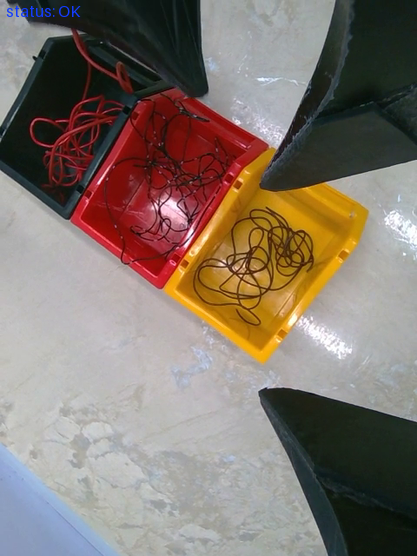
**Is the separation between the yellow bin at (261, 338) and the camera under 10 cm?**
no

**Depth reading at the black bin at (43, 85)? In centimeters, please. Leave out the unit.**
35.4

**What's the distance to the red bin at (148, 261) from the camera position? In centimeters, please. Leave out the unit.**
35.4

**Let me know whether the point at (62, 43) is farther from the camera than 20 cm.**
yes

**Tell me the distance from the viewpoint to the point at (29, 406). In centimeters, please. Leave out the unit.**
45.3

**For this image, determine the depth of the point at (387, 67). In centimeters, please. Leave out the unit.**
6.1

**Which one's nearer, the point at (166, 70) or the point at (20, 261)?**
point at (166, 70)

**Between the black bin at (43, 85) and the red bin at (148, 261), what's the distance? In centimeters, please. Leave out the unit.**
21.7

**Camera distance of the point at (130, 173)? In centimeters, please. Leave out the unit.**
37.0

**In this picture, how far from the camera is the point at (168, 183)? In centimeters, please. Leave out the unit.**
39.8

